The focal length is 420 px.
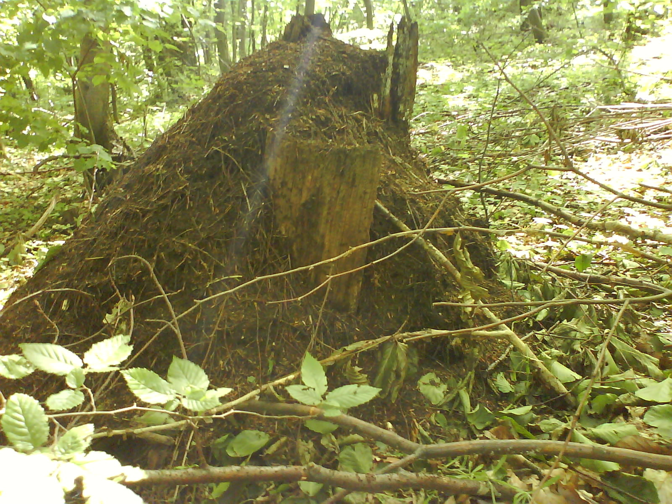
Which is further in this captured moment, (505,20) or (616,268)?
(505,20)

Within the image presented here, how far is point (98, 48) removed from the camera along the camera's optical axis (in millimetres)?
5027

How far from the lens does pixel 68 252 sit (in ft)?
8.25

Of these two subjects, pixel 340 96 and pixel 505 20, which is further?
pixel 505 20

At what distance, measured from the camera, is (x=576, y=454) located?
4.97ft

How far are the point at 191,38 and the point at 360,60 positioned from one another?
971 cm

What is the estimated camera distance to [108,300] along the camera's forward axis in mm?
2152

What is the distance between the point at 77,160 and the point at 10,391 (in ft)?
9.24

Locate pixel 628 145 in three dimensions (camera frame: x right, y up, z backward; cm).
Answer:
(337, 122, -488)

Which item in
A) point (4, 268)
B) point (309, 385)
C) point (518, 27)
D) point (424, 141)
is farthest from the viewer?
point (518, 27)

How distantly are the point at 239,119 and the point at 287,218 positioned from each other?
72 centimetres

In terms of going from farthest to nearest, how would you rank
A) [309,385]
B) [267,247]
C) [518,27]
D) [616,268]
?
[518,27] → [616,268] → [267,247] → [309,385]

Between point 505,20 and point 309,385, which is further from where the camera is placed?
point 505,20

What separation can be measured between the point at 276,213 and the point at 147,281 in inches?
29.2

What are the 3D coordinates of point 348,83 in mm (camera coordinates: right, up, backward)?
(87, 1147, -2887)

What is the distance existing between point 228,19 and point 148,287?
11119 millimetres

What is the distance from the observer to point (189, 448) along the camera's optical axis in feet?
5.81

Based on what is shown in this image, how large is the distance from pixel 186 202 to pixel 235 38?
39.6ft

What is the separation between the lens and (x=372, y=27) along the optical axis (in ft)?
46.7

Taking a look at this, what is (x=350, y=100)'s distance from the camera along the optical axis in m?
2.88

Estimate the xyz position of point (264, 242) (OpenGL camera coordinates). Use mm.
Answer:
(-373, 52, -2223)

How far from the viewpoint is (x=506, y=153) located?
13.4 feet

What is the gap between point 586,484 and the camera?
65.9 inches
